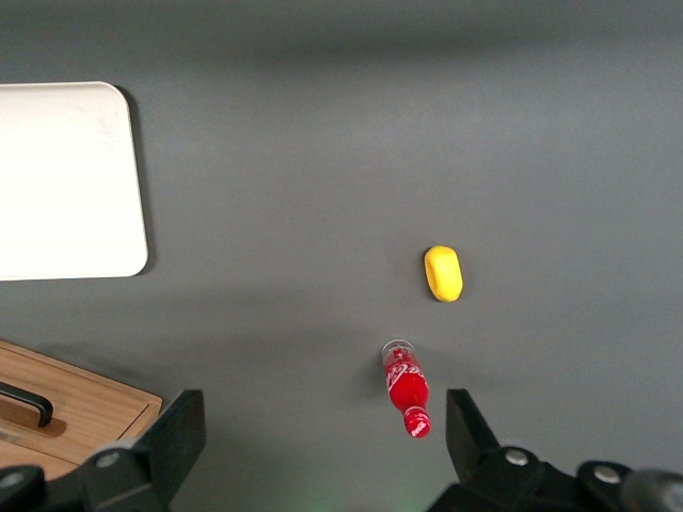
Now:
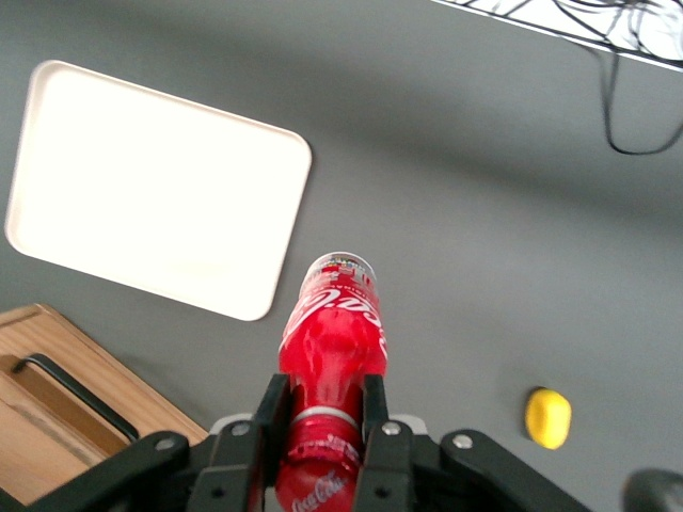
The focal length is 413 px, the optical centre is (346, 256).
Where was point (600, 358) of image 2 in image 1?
[478, 200]
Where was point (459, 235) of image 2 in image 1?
[295, 126]
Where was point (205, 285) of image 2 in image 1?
[84, 256]
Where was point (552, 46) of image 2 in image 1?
out of view
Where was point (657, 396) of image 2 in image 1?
[547, 217]
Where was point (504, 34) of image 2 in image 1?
out of view
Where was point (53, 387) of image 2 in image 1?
out of view
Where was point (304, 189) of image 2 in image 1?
[135, 133]
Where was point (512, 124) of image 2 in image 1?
out of view
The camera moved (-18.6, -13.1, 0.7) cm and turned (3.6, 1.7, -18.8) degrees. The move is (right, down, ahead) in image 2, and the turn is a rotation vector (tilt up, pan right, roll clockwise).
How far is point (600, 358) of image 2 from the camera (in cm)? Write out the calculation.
In image 1: (478, 200)
Lens distortion: small
Without the rotation = (478, 200) rotated by (-3.6, -1.7, 18.8) degrees = (471, 269)
Disparity in x = 471 - 600 = -129 px
Pixels from centre = 471 - 346 = 125 px
Depth = (focal length · move right - pixels from centre · move ahead) / disparity = (413 · (-18.6) - 125 · 0.7) / (-129) = (-7681.8 - 87.5) / (-129) = -7769.3 / (-129) = 60.2 cm
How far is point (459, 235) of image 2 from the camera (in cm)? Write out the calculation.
In image 1: (295, 126)
Lens distortion: small
Without the rotation = (295, 126) rotated by (-3.6, -1.7, 18.8) degrees = (324, 142)
Disparity in x = 324 - 459 = -135 px
Pixels from centre = 324 - 346 = -22 px
Depth = (focal length · move right - pixels from centre · move ahead) / disparity = (413 · (-18.6) - (-22) · 0.7) / (-135) = (-7681.8 - (-15.4)) / (-135) = -7666.4 / (-135) = 56.8 cm
